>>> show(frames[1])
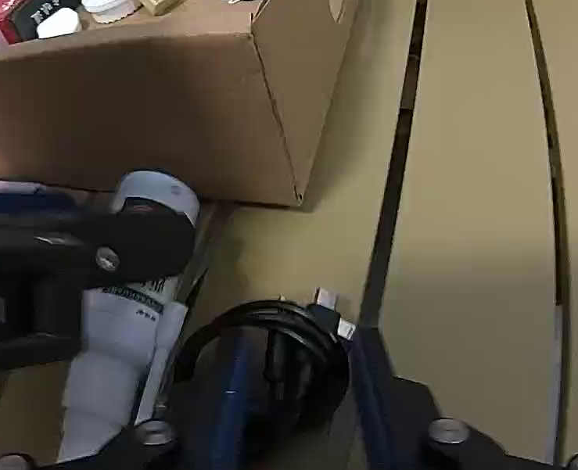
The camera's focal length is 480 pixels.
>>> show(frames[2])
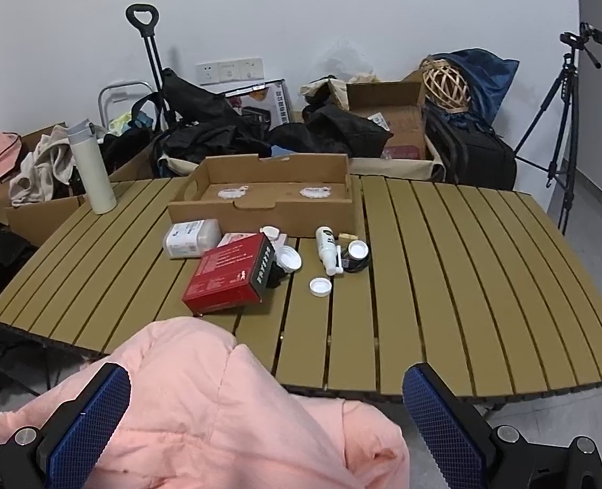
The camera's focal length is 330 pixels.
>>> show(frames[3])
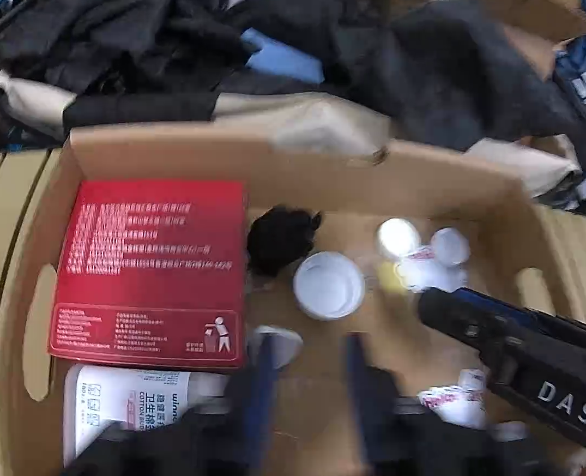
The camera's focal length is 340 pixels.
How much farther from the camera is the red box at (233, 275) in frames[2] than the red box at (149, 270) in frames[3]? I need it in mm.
231 mm
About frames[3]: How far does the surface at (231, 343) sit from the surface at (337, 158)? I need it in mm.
116 mm
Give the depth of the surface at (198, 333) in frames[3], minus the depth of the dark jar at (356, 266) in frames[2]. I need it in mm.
-331 mm
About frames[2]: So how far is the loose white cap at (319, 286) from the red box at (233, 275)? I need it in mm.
123 mm
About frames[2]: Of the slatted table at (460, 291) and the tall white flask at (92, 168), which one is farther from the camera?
the tall white flask
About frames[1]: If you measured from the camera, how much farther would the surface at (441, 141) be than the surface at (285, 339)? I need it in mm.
42 mm
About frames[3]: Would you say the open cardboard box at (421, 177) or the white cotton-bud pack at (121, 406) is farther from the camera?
the open cardboard box
